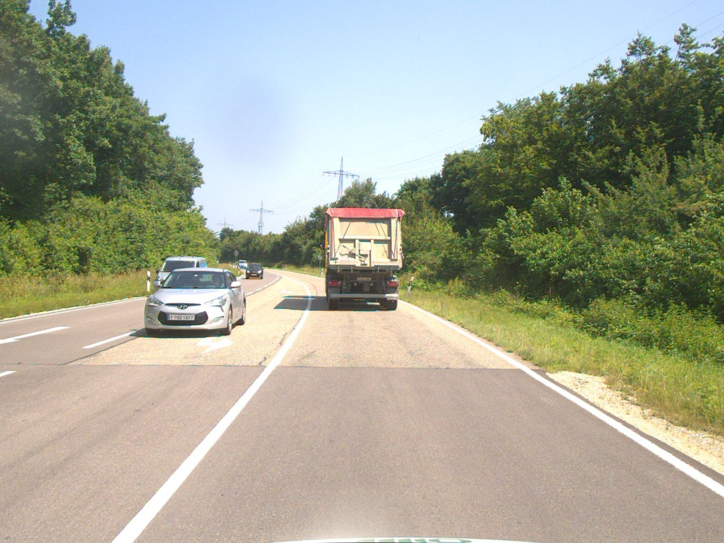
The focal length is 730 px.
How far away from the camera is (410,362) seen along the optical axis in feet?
38.6

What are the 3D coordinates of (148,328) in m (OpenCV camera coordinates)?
(-5.07, 1.30, 17.49)

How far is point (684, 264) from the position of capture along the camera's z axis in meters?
17.9

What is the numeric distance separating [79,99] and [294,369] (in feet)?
142

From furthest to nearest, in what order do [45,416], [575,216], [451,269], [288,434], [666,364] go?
1. [451,269]
2. [575,216]
3. [666,364]
4. [45,416]
5. [288,434]

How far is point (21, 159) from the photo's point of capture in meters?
52.9

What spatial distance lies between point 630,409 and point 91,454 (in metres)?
6.00

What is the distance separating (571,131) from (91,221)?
29105mm

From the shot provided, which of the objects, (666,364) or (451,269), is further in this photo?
(451,269)

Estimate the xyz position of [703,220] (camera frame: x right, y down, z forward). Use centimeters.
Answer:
(804, -115, 1703)

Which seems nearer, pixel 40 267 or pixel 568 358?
pixel 568 358

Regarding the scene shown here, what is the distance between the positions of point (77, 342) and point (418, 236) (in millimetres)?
50492

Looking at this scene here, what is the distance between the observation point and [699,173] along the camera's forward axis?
23922 millimetres

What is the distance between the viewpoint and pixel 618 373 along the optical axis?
10.8 meters

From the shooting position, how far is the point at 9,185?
164 feet

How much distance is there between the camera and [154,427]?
695 centimetres

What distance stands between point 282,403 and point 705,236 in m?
12.5

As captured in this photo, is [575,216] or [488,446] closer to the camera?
[488,446]

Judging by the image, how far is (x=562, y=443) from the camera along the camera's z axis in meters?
6.52

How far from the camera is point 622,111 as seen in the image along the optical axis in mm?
38026

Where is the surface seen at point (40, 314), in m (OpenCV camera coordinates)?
(-9.55, 1.22, 21.89)

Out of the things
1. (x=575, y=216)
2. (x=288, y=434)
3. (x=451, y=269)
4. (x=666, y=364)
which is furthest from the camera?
(x=451, y=269)

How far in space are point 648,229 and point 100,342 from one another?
54.3 feet
